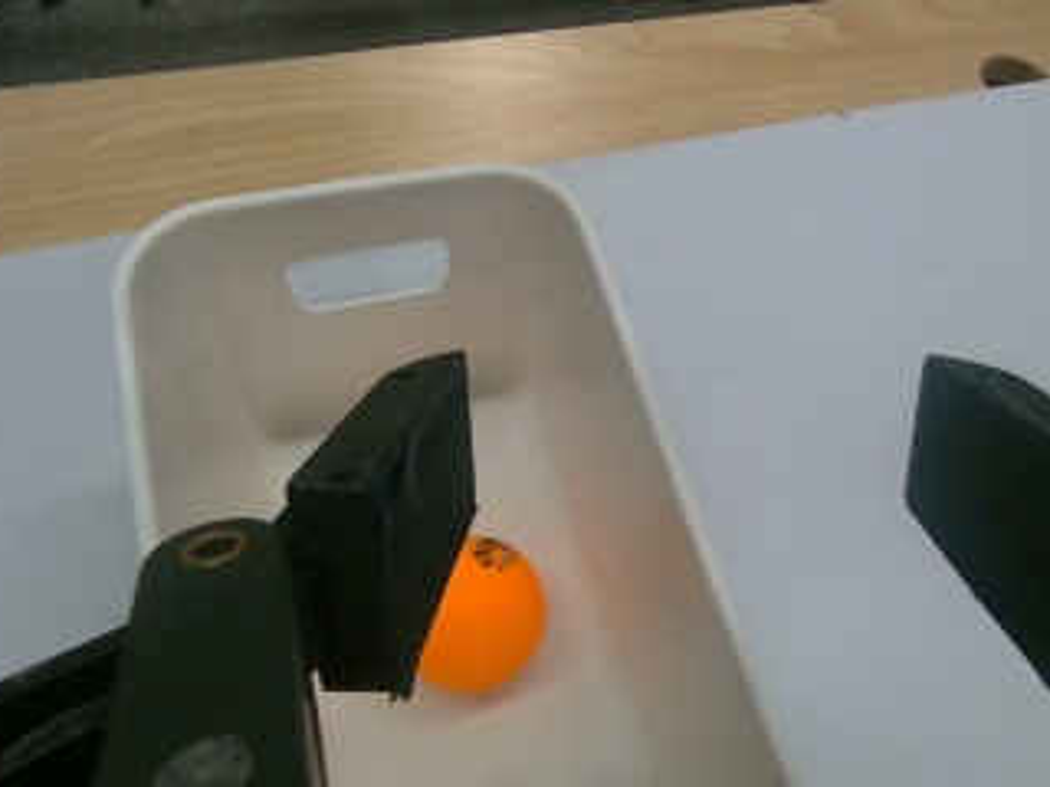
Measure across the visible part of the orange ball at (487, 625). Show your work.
Physical size: about 4.0 cm
Opposite edges: (465, 688), (515, 553)
Apparent size = sqrt((515 - 465)^2 + (688 - 553)^2) = 144 px
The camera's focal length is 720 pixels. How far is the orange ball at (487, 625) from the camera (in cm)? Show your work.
Depth = focal length * physical size / apparent size = 720 * 4.0 / 144 = 20.0 cm
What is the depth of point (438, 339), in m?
0.217
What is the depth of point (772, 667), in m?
0.228
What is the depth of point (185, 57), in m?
1.304
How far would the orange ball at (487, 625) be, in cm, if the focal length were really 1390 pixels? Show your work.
Depth = focal length * physical size / apparent size = 1390 * 4.0 / 144 = 38.6 cm
